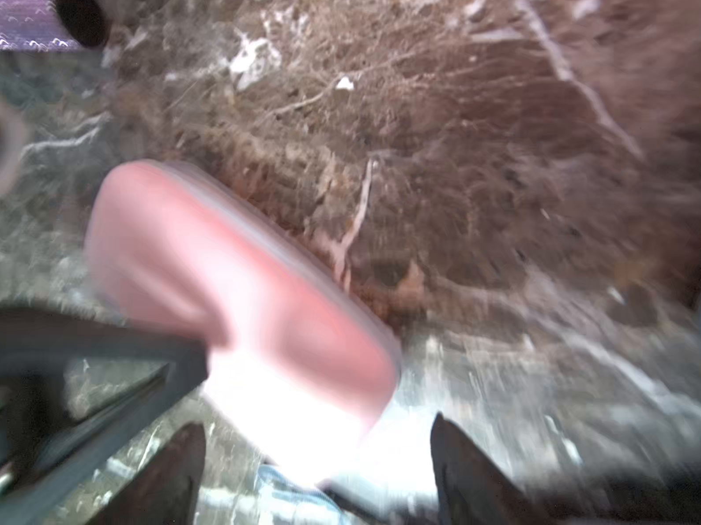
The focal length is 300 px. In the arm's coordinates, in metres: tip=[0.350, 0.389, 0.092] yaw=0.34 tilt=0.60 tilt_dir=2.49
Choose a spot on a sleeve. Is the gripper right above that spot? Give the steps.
Sleeve: pixel (243, 289)
Going straight down, the gripper lands at: (337, 405)
Error right in the picture ≈ -0.041 m
Error up in the picture ≈ 0.043 m
Picture right, in the arm's axes = (cos(yaw), sin(yaw)) = (cos(0.34), sin(0.34)) = (0.943, 0.333)
Picture up, in the arm's axes = (-sin(yaw), cos(yaw)) = (-0.333, 0.943)
Move = error right × picture right + error up × picture up = -0.041 × (0.943, 0.333) + 0.043 × (-0.333, 0.943) = (-0.053, 0.027) m
Target = tip + move = (0.350, 0.389) + (-0.053, 0.027) = (0.297, 0.416) m
Length of the move = √((-0.053)² + 0.027²) = 0.059 m
Lined up (within 0.02 m)? 0.059 ≥ 0.02, so no
